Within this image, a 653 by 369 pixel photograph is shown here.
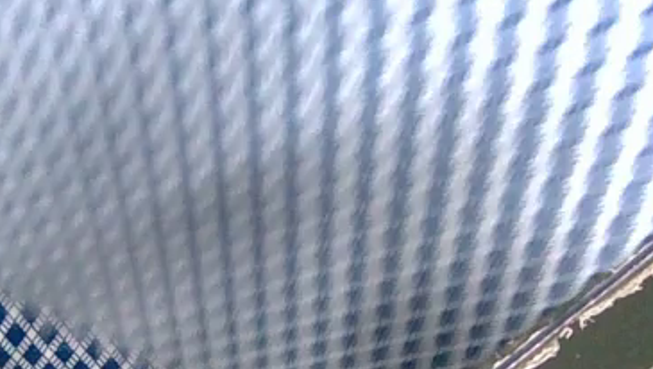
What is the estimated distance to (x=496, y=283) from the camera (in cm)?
8.8

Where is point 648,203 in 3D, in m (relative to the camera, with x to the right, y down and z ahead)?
(0.030, 0.002, 0.082)

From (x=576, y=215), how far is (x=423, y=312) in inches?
0.76

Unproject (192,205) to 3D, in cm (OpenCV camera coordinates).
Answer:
(-1.5, 0.2, 8.4)

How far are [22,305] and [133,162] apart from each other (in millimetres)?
25

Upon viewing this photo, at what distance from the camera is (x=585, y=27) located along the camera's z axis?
2.86 inches

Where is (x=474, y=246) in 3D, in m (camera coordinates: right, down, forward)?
(0.015, 0.007, 0.085)

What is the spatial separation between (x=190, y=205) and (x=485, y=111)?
3.1cm

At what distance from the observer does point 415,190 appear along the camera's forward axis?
8.2 centimetres

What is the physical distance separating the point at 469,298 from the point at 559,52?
1.13 inches

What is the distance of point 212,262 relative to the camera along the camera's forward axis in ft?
0.290

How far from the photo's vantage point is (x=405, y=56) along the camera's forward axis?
7.4cm

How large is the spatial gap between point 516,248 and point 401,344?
1.8cm

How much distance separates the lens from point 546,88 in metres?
0.076

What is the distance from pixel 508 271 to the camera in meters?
0.087

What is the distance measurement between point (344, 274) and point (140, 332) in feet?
0.089

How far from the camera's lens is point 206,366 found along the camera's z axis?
0.323ft

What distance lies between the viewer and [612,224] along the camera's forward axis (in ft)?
0.273
